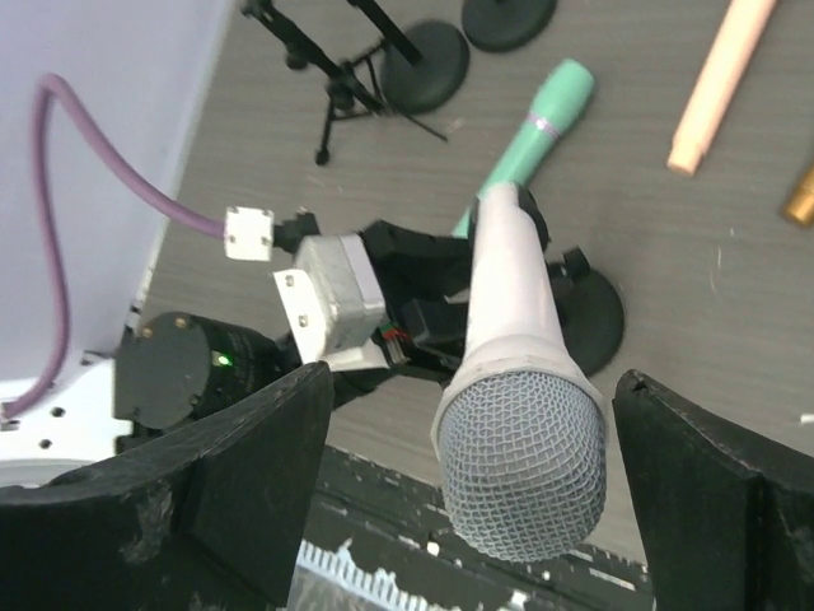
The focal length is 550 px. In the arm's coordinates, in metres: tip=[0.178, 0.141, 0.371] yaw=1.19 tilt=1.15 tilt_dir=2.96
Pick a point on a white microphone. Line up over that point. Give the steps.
White microphone: at (520, 425)
Where the gripper would land: (649, 421)
Offset right in the image ≈ 0.020 m (as if seen from straight overhead; perspective puts the point's pixel left of the landing spot)
Offset up in the image ≈ -0.014 m
Image right, in the arm's axes = (cos(yaw), sin(yaw)) = (cos(1.19), sin(1.19)) = (0.372, 0.928)
Image up, in the arm's axes = (-sin(yaw), cos(yaw)) = (-0.928, 0.372)
Move = offset right * image right + offset up * image up = 0.020 * (0.372, 0.928) + (-0.014) * (-0.928, 0.372) = (0.020, 0.013) m
New position = tip + move = (0.178, 0.141) + (0.020, 0.013) = (0.198, 0.154) m
Distance to move = sqrt(0.020^2 + 0.013^2) = 0.024 m
Lined up already (within 0.02 m)? 0.024 >= 0.02, so no
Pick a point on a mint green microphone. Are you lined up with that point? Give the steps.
Mint green microphone: at (565, 92)
Where the gripper would land: (649, 421)
Offset right in the image ≈ -0.047 m
Offset up in the image ≈ 0.299 m
Image right, in the arm's axes = (cos(yaw), sin(yaw)) = (cos(1.19), sin(1.19)) = (0.372, 0.928)
Image up, in the arm's axes = (-sin(yaw), cos(yaw)) = (-0.928, 0.372)
Move = offset right * image right + offset up * image up = -0.047 * (0.372, 0.928) + 0.299 * (-0.928, 0.372) = (-0.295, 0.068) m
New position = tip + move = (0.178, 0.141) + (-0.295, 0.068) = (-0.117, 0.209) m
Distance to move = sqrt((-0.295)^2 + 0.068^2) = 0.303 m
Lined up (within 0.02 m)? 0.303 >= 0.02, so no
